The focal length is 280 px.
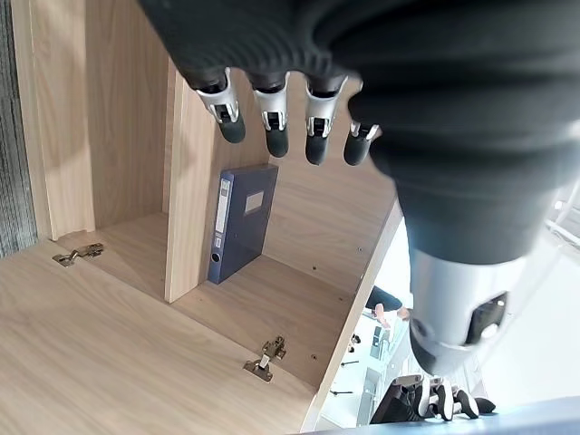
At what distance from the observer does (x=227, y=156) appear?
0.615 m

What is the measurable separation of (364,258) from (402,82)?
2.532 feet

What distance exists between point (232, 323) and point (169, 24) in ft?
1.953

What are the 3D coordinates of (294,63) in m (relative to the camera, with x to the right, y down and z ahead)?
(0.000, -0.043, 0.073)

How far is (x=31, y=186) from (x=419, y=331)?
0.888 metres

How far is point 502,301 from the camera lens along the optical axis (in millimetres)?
75

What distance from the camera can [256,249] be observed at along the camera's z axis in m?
0.843

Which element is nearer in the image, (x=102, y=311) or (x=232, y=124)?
(x=232, y=124)

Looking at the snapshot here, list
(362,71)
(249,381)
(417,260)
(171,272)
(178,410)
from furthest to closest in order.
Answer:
(171,272), (249,381), (178,410), (417,260), (362,71)

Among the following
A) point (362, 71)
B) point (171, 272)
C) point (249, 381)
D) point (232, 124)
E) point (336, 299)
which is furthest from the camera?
point (336, 299)

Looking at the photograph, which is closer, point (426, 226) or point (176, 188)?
point (426, 226)

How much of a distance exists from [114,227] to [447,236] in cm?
88.3

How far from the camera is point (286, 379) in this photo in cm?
53.1

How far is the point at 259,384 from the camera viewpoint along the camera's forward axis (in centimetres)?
51.2

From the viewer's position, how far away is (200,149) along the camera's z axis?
1.758 ft

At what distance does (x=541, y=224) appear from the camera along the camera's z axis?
0.062 meters

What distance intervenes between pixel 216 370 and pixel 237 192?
14.31 inches

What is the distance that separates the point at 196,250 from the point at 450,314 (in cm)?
61.0

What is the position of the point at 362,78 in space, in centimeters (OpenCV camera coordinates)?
(1.4, -3.3, 6.0)

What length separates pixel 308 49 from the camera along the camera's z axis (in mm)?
66

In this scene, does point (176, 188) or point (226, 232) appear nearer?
point (176, 188)

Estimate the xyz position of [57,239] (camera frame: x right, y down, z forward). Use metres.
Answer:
(-0.589, 0.018, 0.707)

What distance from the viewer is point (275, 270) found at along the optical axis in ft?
2.663
